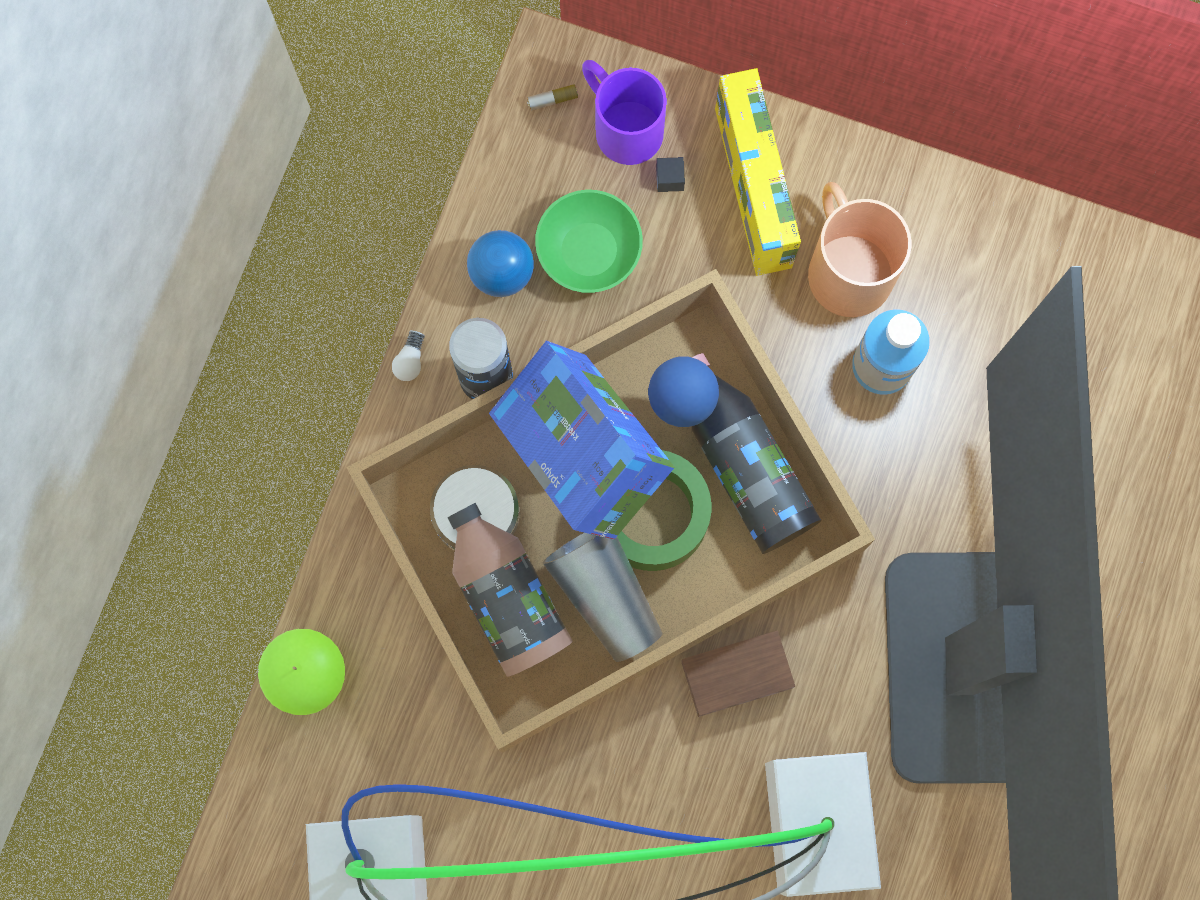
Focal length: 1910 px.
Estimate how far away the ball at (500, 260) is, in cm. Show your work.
Real size ≈ 6.4 cm
Edges: (500, 230), (500, 296)
Apparent size = 296 − 230 = 66 px
Distance from the camera = focal length × real size / apparent size = 1910 × 6.4 / 66 = 185.2 cm
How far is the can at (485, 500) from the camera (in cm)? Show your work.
Real size ≈ 8.3 cm
Edges: (431, 516), (515, 492)
Apparent size = √((515 − 431)² + (516 − 492)²) = 87 px
Distance from the camera = focal length × real size / apparent size = 1910 × 8.3 / 87 = 182.2 cm
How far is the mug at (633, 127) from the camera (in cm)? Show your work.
Real size ≈ 9.4 cm
Edges: (621, 69), (640, 162)
Apparent size = √((640 − 621)² + (162 − 69)²) = 95 px
Distance from the camera = focal length × real size / apparent size = 1910 × 9.4 / 95 = 189.0 cm
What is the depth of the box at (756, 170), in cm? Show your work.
Real size ≈ 19.8 cm
Edges: (732, 73), (781, 270)
Apparent size = √((781 − 732)² + (270 − 73)²) = 203 px
Distance from the camera = focal length × real size / apparent size = 1910 × 19.8 / 203 = 186.3 cm
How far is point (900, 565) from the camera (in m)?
1.85
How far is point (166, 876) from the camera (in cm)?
239.8
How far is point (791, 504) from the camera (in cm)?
180.1
